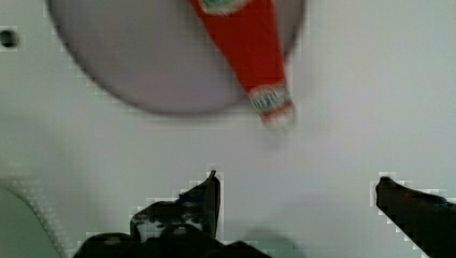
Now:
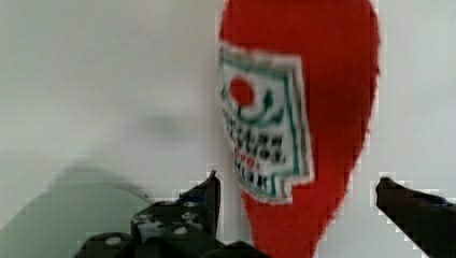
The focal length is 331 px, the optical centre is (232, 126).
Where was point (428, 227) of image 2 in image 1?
on the gripper
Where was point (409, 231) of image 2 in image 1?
on the gripper
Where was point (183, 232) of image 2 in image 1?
on the gripper
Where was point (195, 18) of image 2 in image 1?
out of view
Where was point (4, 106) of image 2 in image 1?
out of view
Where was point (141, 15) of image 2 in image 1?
out of view
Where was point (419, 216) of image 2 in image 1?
on the gripper
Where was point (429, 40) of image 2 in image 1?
out of view
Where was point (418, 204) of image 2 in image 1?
on the gripper
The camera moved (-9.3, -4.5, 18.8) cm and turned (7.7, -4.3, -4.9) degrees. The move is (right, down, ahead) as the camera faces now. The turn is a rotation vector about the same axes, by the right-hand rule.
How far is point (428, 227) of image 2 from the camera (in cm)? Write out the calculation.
Same point in image 1: it moves with the camera, so can't triangulate
Depth ≈ 12.8 cm
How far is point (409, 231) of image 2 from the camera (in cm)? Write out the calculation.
Same point in image 1: it moves with the camera, so can't triangulate
Depth ≈ 14.2 cm
